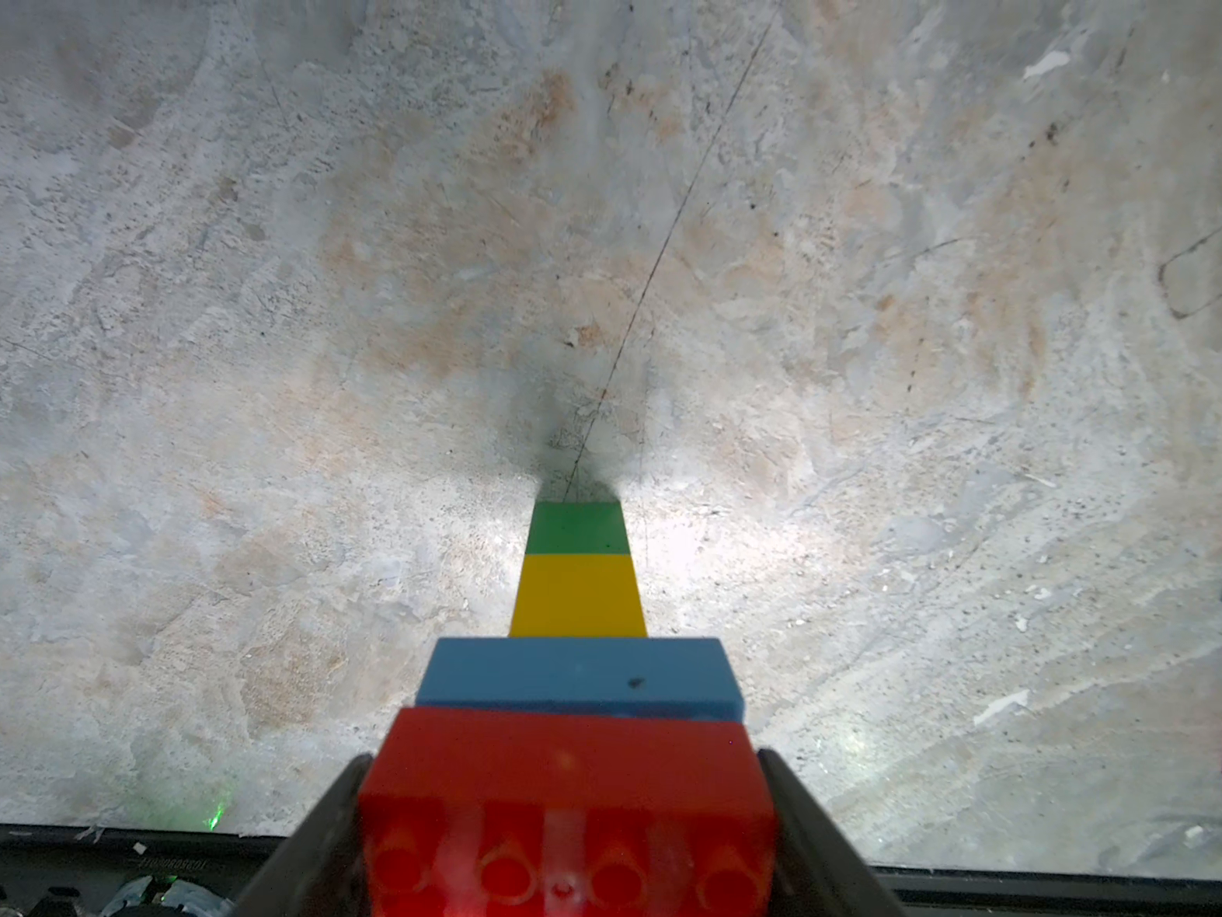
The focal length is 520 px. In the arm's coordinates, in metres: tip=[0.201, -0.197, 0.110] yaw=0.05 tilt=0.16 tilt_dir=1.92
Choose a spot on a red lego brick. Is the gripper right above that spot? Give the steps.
Red lego brick: pixel (535, 821)
Going straight down, the gripper lands at: (565, 773)
Offset right in the picture ~ -0.004 m
Offset up in the picture ~ 0.008 m (measured in the arm's xy plane; from this camera angle, the point appears below the landing spot)
Picture right, in the arm's axes = (cos(yaw), sin(yaw)) = (cos(0.05), sin(0.05)) = (0.999, 0.050)
Picture up, in the arm's axes = (-sin(yaw), cos(yaw)) = (-0.050, 0.999)
Move = offset right * picture right + offset up * picture up = -0.004 * (0.999, 0.050) + 0.008 * (-0.050, 0.999) = (-0.004, 0.008) m
New position = tip + move = (0.201, -0.197) + (-0.004, 0.008) = (0.197, -0.189) m
Length of the move = sqrt((-0.004)**2 + 0.008**2) = 0.009 m
Lined up (within 0.02 m)? 0.009 < 0.02, so yes
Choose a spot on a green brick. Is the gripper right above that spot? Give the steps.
Green brick: pixel (571, 526)
Going straight down, the gripper lands at: (565, 773)
Offset right in the picture ~ -0.002 m
Offset up in the picture ~ 0.010 m
Picture right, in the arm's axes = (cos(yaw), sin(yaw)) = (cos(0.05), sin(0.05)) = (0.999, 0.050)
Picture up, in the arm's axes = (-sin(yaw), cos(yaw)) = (-0.050, 0.999)
Move = offset right * picture right + offset up * picture up = -0.002 * (0.999, 0.050) + 0.010 * (-0.050, 0.999) = (-0.002, 0.010) m
New position = tip + move = (0.201, -0.197) + (-0.002, 0.010) = (0.199, -0.187) m
Length of the move = sqrt((-0.002)**2 + 0.010**2) = 0.010 m
Lined up (within 0.02 m)? 0.010 < 0.02, so yes
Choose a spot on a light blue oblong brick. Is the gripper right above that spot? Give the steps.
Light blue oblong brick: pixel (644, 678)
Going straight down, the gripper lands at: (565, 773)
Offset right in the picture ~ 0.015 m
Offset up in the picture ~ 0.010 m
Picture right, in the arm's axes = (cos(yaw), sin(yaw)) = (cos(0.05), sin(0.05)) = (0.999, 0.050)
Picture up, in the arm's axes = (-sin(yaw), cos(yaw)) = (-0.050, 0.999)
Move = offset right * picture right + offset up * picture up = 0.015 * (0.999, 0.050) + 0.010 * (-0.050, 0.999) = (0.014, 0.011) m
New position = tip + move = (0.201, -0.197) + (0.014, 0.011) = (0.215, -0.186) m
Length of the move = sqrt(0.014**2 + 0.011**2) = 0.018 m
Lined up (within 0.02 m)? 0.018 < 0.02, so yes
